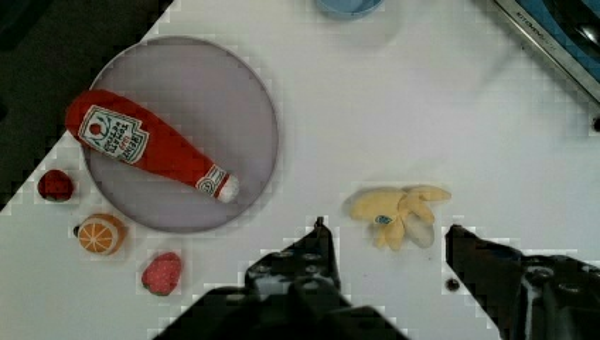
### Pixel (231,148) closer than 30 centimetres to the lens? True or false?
false

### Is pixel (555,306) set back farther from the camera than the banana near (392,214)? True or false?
false

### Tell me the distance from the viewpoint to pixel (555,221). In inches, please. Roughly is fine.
23 inches

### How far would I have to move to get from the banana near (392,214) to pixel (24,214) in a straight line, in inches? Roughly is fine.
19 inches

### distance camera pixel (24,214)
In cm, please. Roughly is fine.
58 centimetres

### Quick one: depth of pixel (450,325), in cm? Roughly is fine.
59 centimetres

